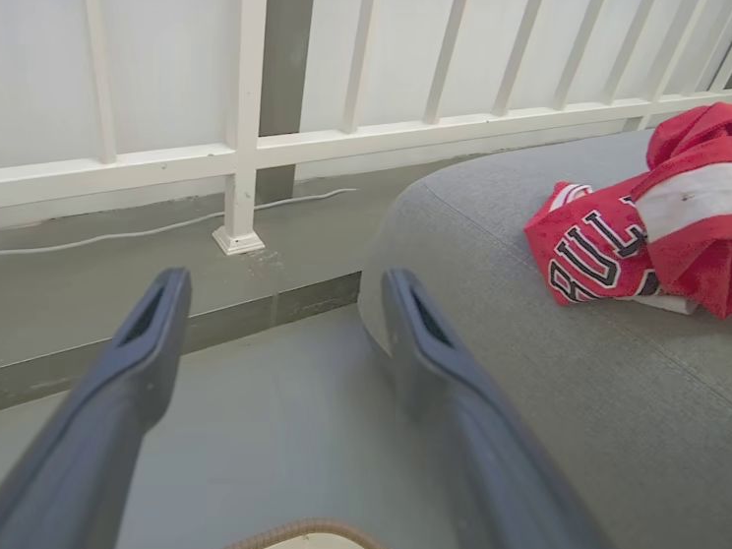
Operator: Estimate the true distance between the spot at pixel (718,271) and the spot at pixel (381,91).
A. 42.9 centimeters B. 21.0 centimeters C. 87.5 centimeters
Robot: C
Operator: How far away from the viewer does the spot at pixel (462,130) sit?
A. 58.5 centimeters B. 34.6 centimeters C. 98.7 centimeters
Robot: C
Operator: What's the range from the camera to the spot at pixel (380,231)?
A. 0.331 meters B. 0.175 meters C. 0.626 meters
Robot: C
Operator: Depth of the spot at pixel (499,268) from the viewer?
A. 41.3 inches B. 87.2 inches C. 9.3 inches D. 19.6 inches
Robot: D
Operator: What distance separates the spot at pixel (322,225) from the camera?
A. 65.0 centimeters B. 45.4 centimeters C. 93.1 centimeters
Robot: C
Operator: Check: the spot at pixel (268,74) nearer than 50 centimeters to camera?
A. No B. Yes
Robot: A
